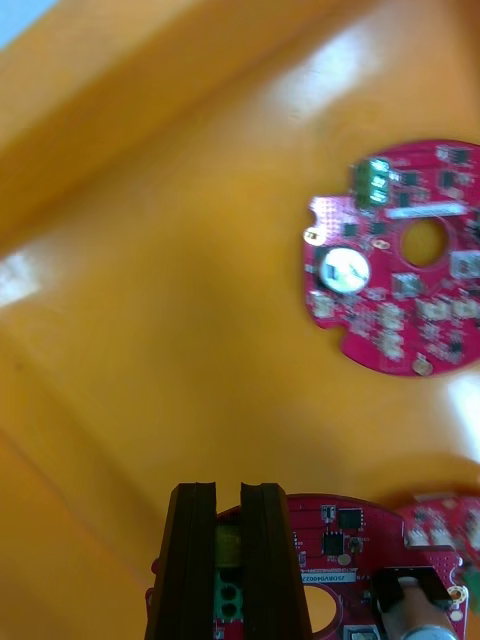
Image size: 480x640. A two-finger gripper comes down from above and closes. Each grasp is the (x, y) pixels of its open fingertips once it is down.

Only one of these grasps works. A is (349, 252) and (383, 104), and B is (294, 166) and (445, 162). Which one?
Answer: B

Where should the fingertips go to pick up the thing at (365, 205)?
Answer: [[327, 182], [408, 184]]

